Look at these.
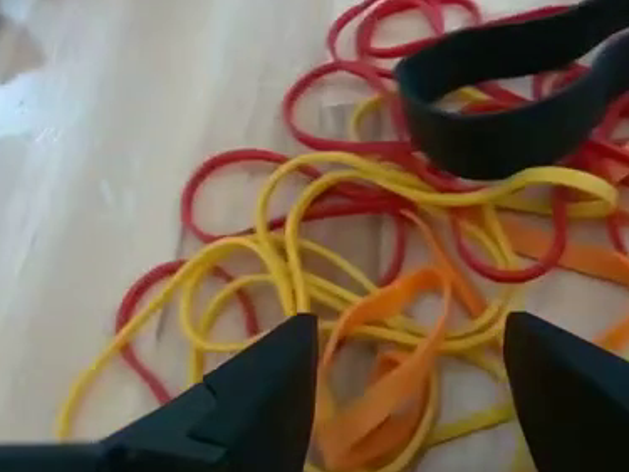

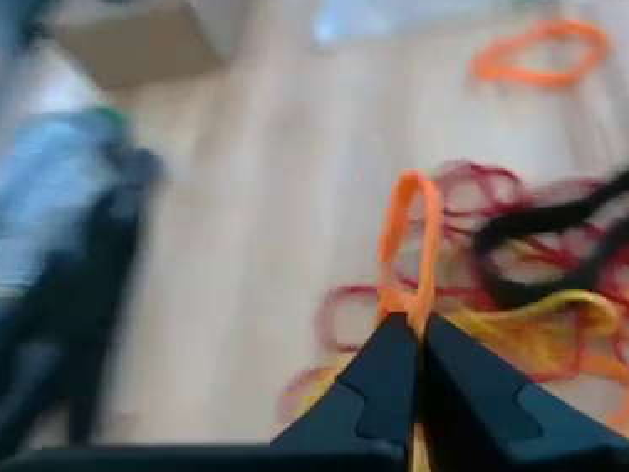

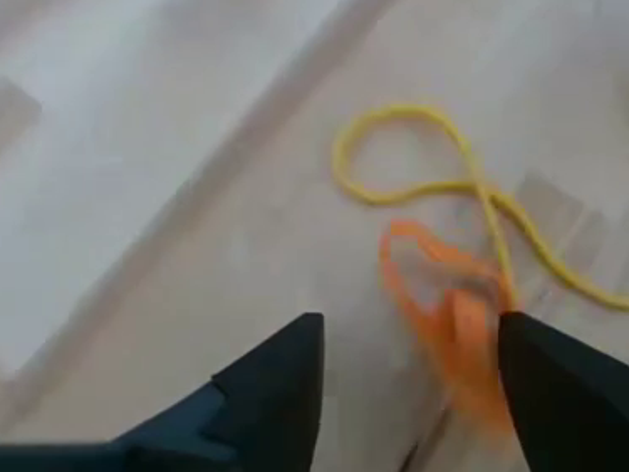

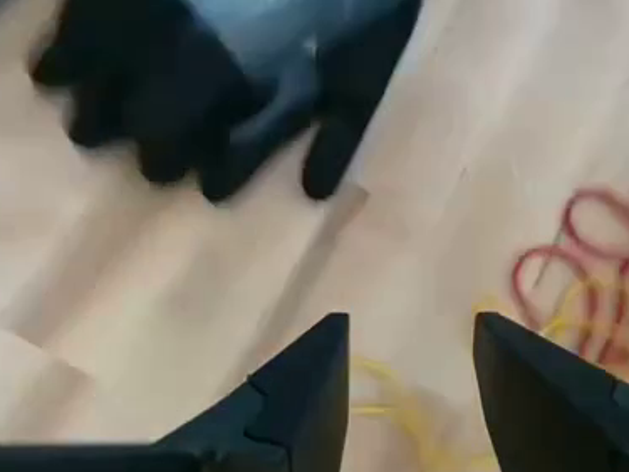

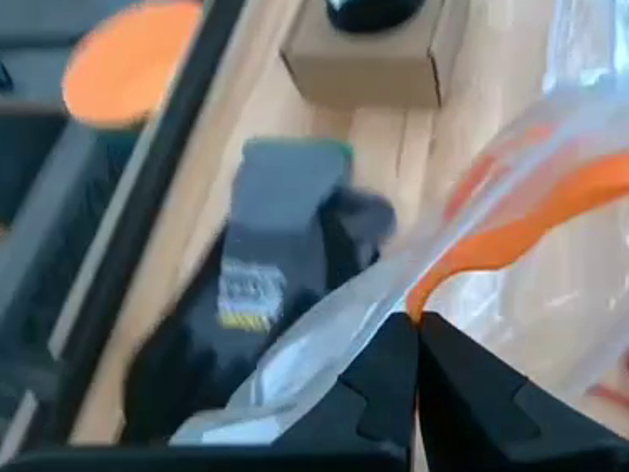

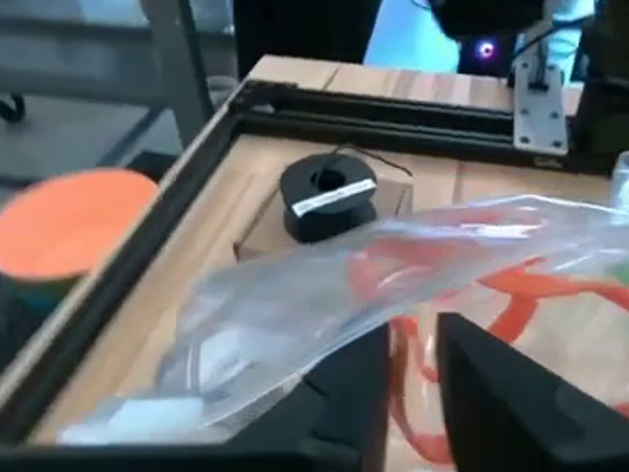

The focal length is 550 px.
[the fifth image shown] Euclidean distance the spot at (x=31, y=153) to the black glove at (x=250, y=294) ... 1.704 m
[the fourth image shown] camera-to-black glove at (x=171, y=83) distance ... 0.222 m
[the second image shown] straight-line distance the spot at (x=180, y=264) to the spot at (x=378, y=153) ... 0.114 m
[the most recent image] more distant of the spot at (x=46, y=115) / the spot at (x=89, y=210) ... The spot at (x=46, y=115)
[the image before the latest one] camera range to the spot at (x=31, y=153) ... 1.782 m
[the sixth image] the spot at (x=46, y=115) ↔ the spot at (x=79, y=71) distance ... 0.621 m
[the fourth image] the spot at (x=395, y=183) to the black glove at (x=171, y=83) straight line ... 0.100 m
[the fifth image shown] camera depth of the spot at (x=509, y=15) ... 0.385 m
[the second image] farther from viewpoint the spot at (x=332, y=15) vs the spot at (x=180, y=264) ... The spot at (x=332, y=15)
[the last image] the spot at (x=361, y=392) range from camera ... 0.070 m
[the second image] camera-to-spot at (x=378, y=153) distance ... 0.276 m
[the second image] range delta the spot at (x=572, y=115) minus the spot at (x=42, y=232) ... -0.060 m
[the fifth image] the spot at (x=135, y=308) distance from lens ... 0.368 m
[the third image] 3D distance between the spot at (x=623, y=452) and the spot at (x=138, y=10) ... 0.145 m
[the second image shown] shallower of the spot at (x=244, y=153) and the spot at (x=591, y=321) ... The spot at (x=591, y=321)
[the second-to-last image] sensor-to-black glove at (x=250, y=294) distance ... 0.328 m
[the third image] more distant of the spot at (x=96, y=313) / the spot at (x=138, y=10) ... The spot at (x=138, y=10)
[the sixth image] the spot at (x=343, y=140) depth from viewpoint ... 0.561 m
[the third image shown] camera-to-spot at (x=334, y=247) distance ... 0.121 m
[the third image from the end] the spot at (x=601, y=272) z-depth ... 0.224 m
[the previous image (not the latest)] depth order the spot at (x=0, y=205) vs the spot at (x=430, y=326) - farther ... The spot at (x=0, y=205)
